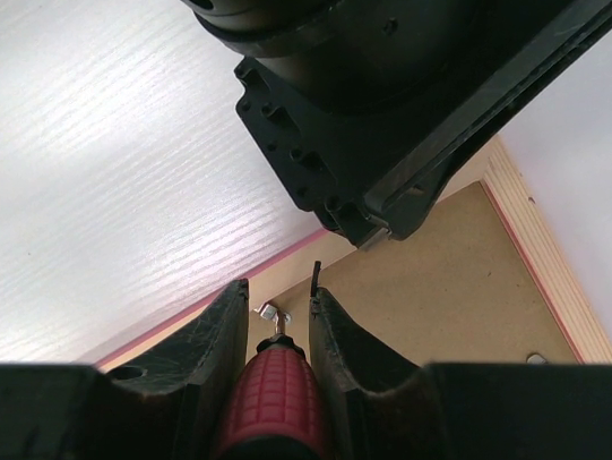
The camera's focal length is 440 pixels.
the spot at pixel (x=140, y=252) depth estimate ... 229 mm
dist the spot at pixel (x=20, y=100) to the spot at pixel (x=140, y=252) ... 98 mm
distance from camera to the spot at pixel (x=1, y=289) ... 237 mm
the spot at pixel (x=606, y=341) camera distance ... 208 mm
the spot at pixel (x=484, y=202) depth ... 208 mm
